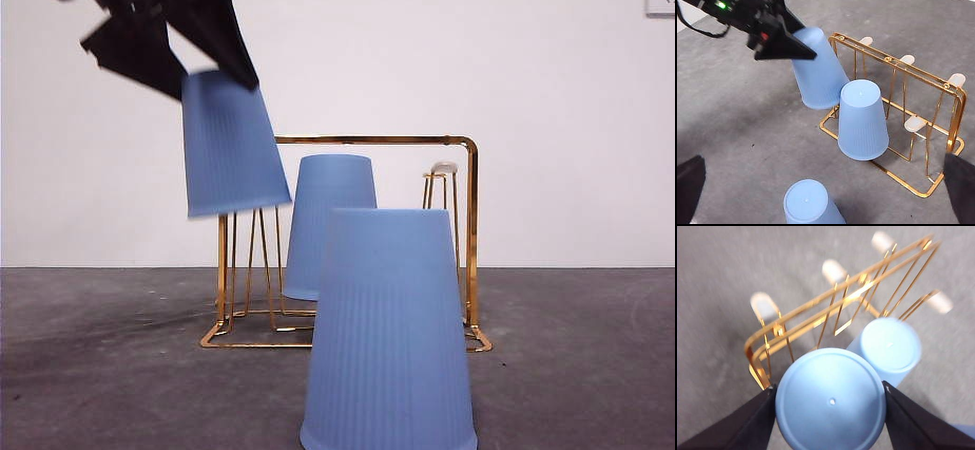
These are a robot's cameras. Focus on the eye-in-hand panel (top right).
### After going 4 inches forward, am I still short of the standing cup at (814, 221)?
Yes.

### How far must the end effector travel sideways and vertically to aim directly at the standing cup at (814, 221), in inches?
0.4 inches left / 7.3 inches down.

